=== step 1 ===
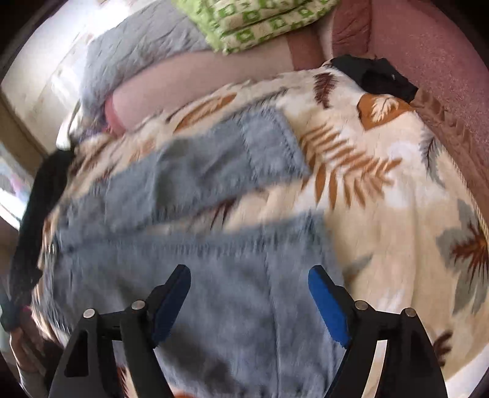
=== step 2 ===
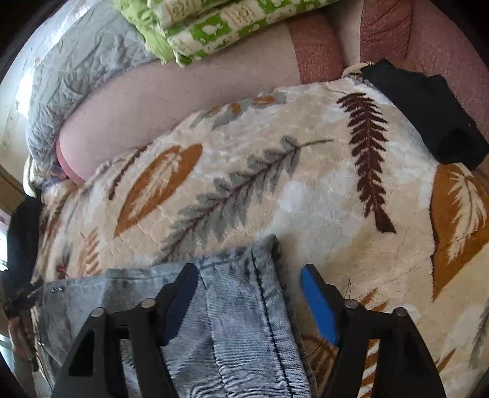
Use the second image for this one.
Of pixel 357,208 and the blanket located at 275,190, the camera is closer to pixel 357,208.
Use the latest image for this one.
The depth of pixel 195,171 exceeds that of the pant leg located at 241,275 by 8.7 centimeters.
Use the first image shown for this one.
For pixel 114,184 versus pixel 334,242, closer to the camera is pixel 334,242.
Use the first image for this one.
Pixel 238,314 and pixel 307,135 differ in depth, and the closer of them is pixel 238,314.
